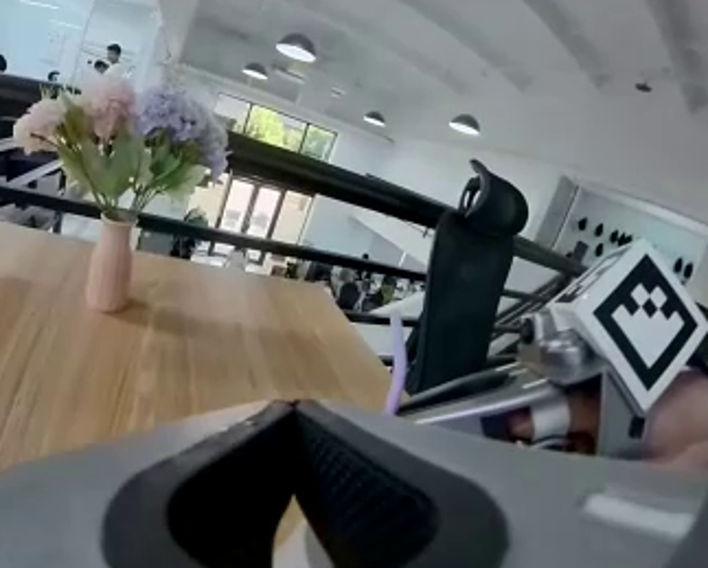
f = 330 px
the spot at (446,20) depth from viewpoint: 3.955 m
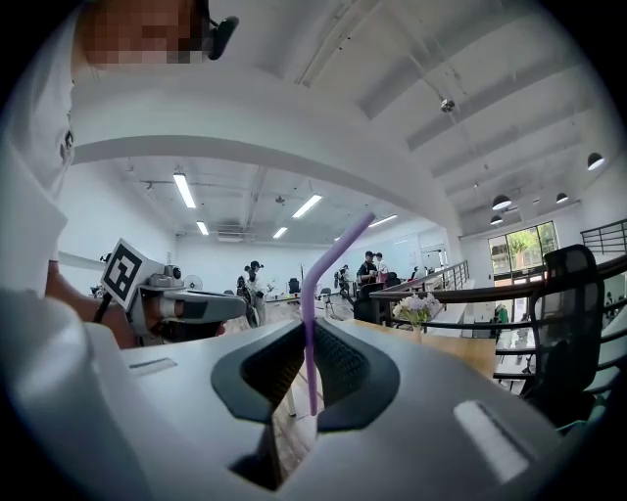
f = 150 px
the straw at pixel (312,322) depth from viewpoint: 0.095 m
